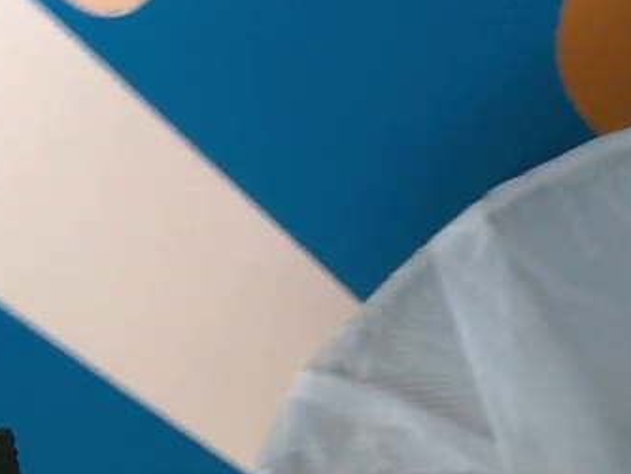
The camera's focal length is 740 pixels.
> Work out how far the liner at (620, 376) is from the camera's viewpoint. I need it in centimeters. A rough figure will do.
31cm from the camera.
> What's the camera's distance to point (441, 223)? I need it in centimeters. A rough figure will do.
38cm, roughly.
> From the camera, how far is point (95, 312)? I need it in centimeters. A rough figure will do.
Depth: 37cm.
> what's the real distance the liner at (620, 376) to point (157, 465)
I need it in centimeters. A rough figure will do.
approx 26cm
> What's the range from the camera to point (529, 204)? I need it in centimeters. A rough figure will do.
Point (529, 204) sits about 27cm away.
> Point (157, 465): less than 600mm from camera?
Yes
